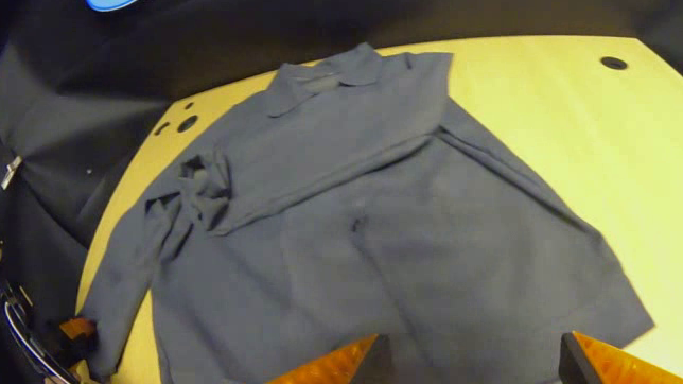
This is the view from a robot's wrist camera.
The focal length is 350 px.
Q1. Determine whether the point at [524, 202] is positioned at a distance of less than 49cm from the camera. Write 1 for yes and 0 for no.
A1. 1

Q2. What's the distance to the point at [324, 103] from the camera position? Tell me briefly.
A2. 54.5cm, roughly.

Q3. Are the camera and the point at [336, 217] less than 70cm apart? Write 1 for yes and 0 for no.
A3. 1

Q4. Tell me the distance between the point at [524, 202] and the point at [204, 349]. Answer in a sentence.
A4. That's roughly 39.3cm.

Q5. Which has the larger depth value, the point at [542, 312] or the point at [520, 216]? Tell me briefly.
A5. Farther: the point at [520, 216]

